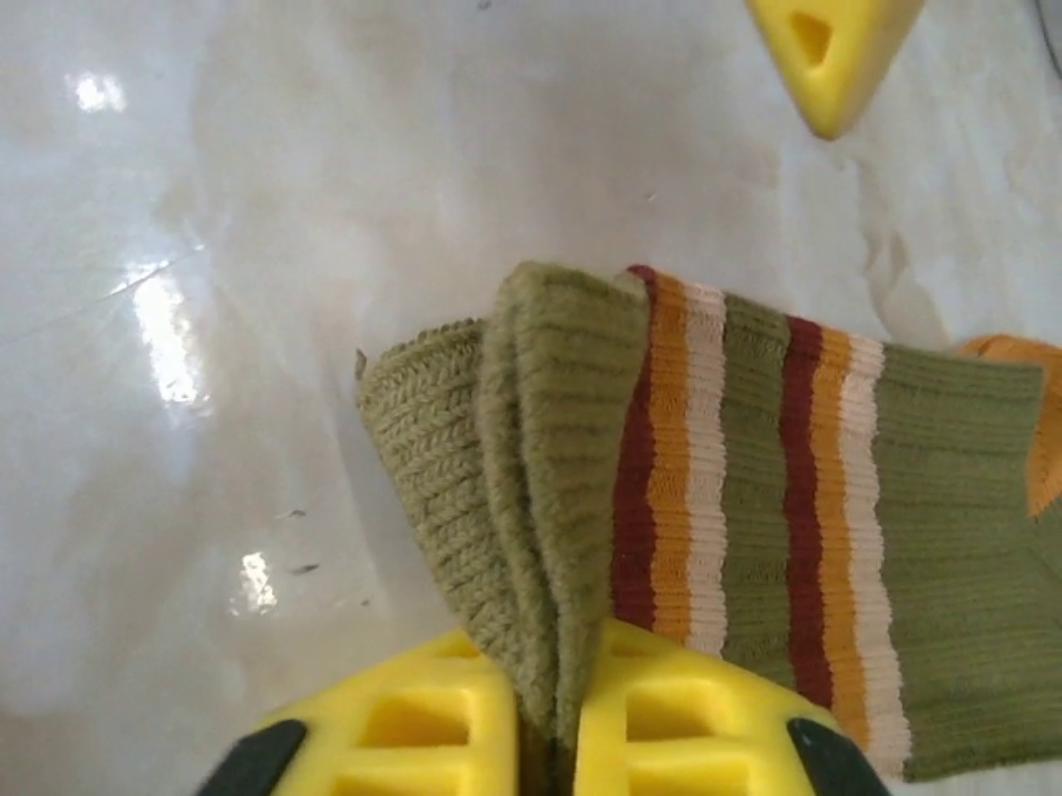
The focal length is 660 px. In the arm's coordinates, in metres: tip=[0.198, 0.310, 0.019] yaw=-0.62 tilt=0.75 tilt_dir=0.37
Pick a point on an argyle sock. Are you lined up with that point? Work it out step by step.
Argyle sock: pixel (823, 531)
Where the gripper would land, going straight down: (500, 637)
Error right in the image ≈ 0.068 m
Error up in the image ≈ 0.015 m
Image right, in the arm's axes = (cos(yaw), sin(yaw)) = (cos(-0.62), sin(-0.62)) = (0.814, -0.581)
Image up, in the arm's axes = (-sin(yaw), cos(yaw)) = (0.581, 0.814)
Move = error right * image right + error up * image up = 0.068 * (0.814, -0.581) + 0.015 * (0.581, 0.814) = (0.064, -0.027) m
Target = tip + move = (0.198, 0.310) + (0.064, -0.027) = (0.262, 0.283) m
Distance to move = sqrt(0.064^2 + (-0.027)^2) = 0.069 m
Lined up (within 0.02 m)? 0.069 >= 0.02, so no
